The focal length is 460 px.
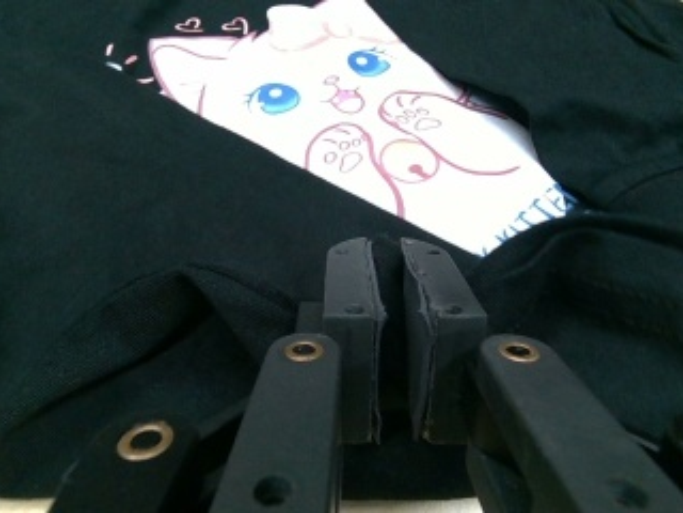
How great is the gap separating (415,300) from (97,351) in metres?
0.078

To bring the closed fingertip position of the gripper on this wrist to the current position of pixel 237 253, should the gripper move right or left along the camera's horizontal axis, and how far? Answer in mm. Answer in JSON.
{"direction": "left", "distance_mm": 45}

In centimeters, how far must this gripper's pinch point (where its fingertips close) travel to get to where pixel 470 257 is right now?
4.9

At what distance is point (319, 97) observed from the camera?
0.204 m

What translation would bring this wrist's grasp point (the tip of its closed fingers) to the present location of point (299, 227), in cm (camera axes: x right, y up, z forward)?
(-2.5, 1.8, 4.9)

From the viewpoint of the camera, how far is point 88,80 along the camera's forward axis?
0.605ft

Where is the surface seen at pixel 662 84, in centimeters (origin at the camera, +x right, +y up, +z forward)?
(14.5, 7.8, 20.7)

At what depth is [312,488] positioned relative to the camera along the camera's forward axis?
0.161 feet

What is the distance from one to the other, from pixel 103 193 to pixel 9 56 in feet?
0.271

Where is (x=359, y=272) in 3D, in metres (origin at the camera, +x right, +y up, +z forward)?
(0.004, -0.003, 0.097)

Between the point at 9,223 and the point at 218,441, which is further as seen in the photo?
the point at 9,223

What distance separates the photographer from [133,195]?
0.166 m

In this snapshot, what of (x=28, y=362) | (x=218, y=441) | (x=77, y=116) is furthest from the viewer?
(x=77, y=116)

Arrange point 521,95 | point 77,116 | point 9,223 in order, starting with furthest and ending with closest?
point 521,95, point 77,116, point 9,223

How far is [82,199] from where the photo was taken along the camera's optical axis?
0.162 metres

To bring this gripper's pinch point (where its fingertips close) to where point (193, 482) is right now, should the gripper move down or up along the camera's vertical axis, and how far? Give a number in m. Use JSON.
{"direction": "down", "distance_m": 0.021}

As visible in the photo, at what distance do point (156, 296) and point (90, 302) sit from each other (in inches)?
1.20

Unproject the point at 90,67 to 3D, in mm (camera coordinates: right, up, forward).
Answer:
(-103, 78, 189)

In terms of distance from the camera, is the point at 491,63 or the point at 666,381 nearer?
the point at 666,381

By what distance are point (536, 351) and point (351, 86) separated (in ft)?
0.541

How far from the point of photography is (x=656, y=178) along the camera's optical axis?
6.65 inches

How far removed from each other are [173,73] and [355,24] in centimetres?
9.4

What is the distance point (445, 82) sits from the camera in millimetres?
210

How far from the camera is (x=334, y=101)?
0.202 m

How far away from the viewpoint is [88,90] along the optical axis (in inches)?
7.12

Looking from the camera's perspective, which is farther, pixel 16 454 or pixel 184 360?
pixel 184 360

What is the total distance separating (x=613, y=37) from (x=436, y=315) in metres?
0.225
